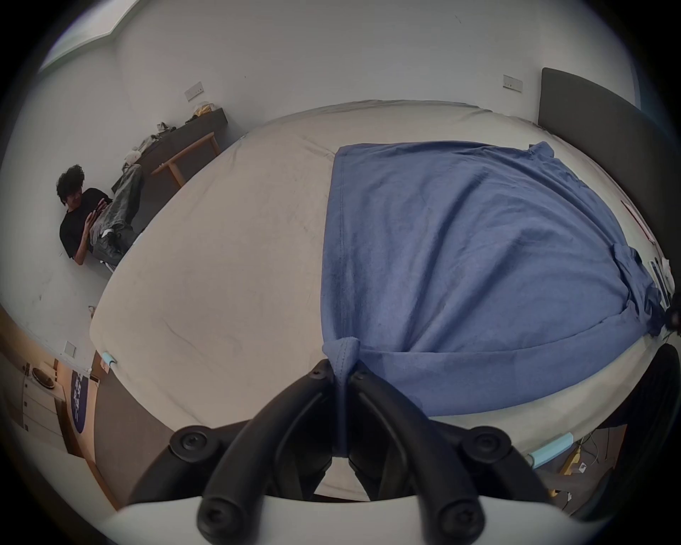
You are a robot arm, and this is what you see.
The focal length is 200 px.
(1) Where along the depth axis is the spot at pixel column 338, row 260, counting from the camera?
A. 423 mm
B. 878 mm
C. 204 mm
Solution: C
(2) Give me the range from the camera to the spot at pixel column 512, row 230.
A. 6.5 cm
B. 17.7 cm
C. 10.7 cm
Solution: B
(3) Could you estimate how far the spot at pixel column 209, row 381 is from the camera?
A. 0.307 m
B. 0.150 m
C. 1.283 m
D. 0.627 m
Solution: B
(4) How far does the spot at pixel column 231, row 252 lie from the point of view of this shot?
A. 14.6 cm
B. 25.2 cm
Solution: B
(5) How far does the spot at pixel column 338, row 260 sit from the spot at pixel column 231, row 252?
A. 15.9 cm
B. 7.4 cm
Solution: A
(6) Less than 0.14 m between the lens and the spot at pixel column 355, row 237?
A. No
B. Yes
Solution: A
